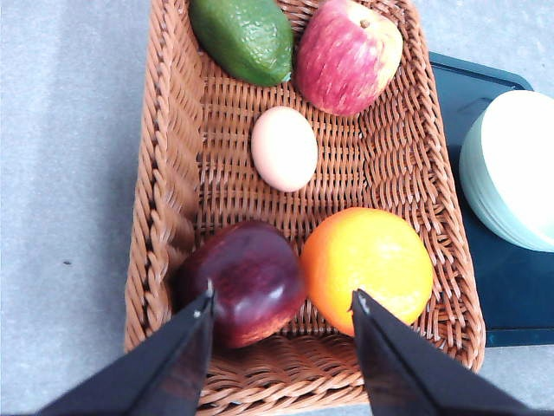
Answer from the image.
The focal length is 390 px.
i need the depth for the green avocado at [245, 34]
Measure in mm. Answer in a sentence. The camera sees the green avocado at [245, 34] at a depth of 253mm.
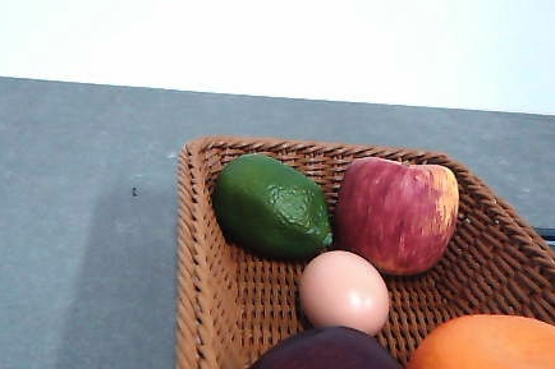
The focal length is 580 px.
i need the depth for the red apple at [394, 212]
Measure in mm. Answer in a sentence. The camera sees the red apple at [394, 212] at a depth of 330mm.
